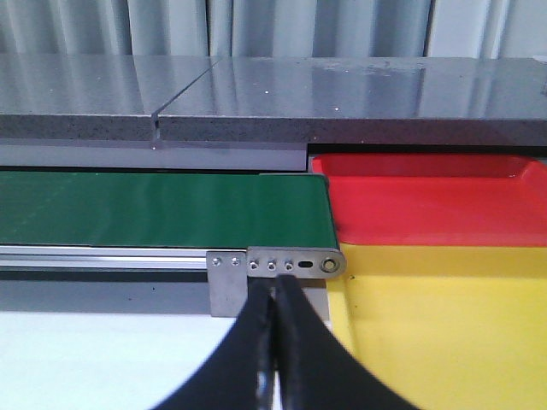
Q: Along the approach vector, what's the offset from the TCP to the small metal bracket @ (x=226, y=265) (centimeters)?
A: About 21 centimeters, forward only.
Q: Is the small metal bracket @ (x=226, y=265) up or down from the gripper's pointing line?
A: For pointing at the small metal bracket @ (x=226, y=265), the required vertical shift in gripper coordinates is down.
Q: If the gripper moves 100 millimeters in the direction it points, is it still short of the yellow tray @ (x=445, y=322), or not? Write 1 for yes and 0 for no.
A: 1
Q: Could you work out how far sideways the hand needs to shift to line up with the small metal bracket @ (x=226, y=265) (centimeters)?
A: Something like 4 centimeters left.
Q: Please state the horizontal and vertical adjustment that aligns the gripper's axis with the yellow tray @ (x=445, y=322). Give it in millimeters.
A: The alignment correction needed for the yellow tray @ (x=445, y=322) in the gripper frame is 143 millimeters right and 156 millimeters down.
